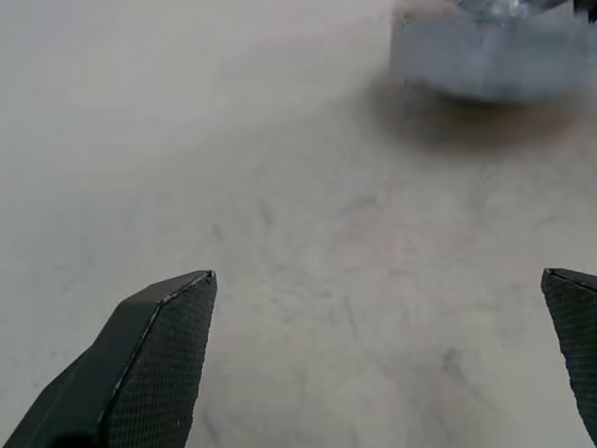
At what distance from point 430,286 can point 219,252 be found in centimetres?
7.7

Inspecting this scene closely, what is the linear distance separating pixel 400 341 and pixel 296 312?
0.04 metres

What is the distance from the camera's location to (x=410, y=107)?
0.711 ft

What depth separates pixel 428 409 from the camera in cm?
13.3

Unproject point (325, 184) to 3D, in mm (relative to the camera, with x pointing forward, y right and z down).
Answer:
(196, 11, -16)

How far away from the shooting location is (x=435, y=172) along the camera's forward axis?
190 millimetres

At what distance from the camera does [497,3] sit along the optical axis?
0.17 metres

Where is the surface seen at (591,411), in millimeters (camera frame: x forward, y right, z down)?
(81, 52, 33)

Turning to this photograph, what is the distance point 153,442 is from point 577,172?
17.4cm

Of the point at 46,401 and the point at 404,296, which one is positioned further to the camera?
the point at 404,296

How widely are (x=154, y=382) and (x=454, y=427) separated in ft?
0.30

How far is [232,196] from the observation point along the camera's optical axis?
0.658 ft

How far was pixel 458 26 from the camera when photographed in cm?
17.7

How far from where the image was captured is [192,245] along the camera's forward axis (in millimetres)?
187

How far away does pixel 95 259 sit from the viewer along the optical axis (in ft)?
0.62

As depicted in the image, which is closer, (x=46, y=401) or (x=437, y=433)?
(x=46, y=401)

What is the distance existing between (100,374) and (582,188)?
0.17 meters

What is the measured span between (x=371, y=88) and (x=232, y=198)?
0.09 m

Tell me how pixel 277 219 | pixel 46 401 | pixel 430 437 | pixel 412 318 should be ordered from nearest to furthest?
pixel 46 401 → pixel 430 437 → pixel 412 318 → pixel 277 219

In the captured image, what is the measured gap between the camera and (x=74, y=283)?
0.596 ft

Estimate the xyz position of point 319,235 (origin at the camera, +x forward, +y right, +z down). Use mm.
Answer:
(180, 8, 5)

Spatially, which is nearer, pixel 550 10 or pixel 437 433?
pixel 437 433

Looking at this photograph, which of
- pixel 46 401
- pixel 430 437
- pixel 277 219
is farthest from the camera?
pixel 277 219
